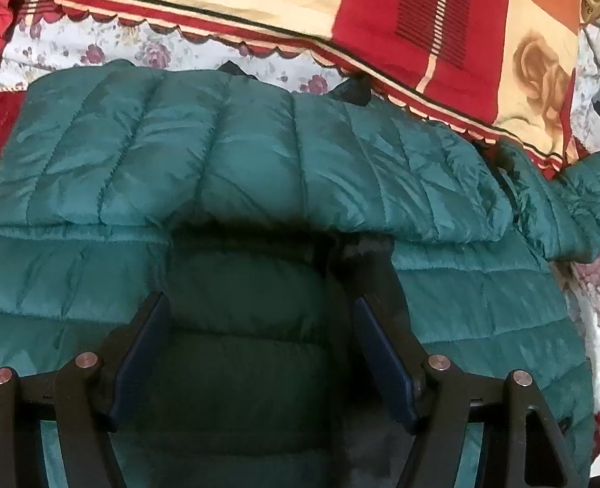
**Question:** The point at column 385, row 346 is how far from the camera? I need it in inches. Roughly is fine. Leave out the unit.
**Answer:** 4

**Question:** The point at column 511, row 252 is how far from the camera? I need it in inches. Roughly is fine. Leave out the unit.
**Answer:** 9

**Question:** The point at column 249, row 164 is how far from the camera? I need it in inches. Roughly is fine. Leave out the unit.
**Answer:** 6

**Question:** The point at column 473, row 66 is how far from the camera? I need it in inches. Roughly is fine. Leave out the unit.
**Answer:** 14

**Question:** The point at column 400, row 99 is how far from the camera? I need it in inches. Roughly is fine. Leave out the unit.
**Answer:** 14

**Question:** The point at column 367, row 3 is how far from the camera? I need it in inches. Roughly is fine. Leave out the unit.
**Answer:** 11

